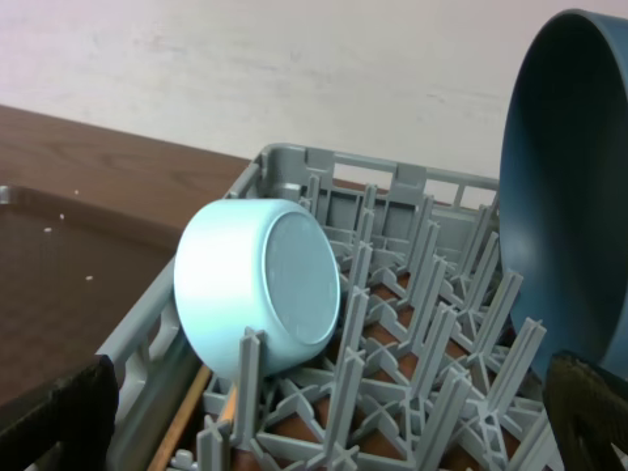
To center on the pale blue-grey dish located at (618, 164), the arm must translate right.
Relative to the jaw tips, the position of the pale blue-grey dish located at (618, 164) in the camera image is higher.
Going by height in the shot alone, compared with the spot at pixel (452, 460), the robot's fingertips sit higher.
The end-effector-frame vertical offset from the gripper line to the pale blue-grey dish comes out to 0.004 meters up.
